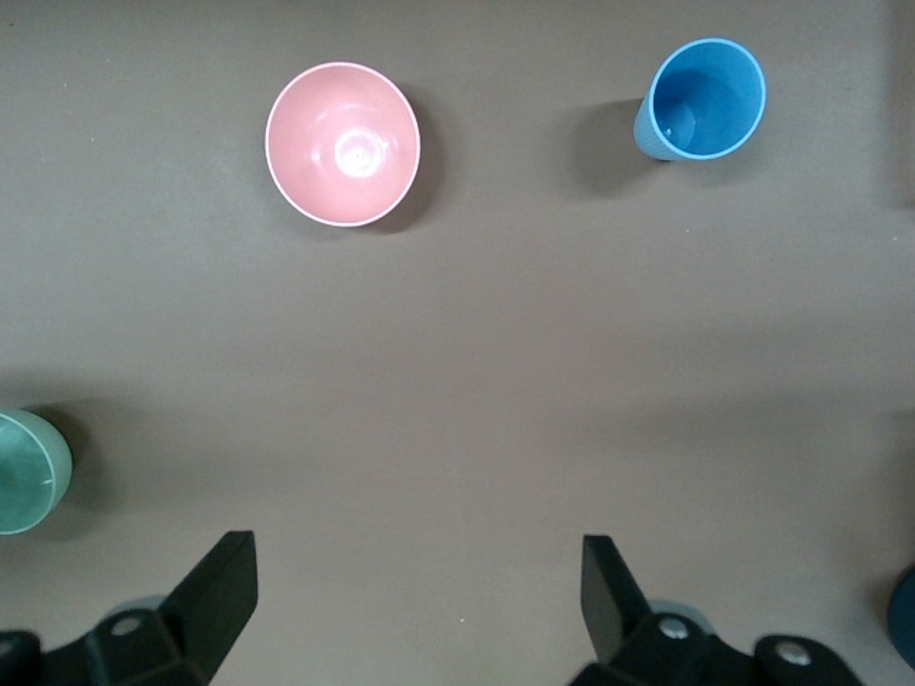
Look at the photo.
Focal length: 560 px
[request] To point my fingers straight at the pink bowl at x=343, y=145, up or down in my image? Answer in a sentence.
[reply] Go up to aim at the pink bowl at x=343, y=145.
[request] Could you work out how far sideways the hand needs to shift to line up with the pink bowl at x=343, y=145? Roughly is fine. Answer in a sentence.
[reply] I'd say 4 inches to the left.
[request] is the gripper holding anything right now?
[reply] No, there's nothing between the fingers.
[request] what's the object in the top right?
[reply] a blue cup
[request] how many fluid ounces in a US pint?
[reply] 16 US fl oz
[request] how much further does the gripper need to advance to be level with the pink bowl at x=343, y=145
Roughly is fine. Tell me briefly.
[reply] Something like 15 inches.
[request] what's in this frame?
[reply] A top-down view of a plain grey surface with a few colourful pieces of tableware spread around the edges and black gripper fingers at the bottom.
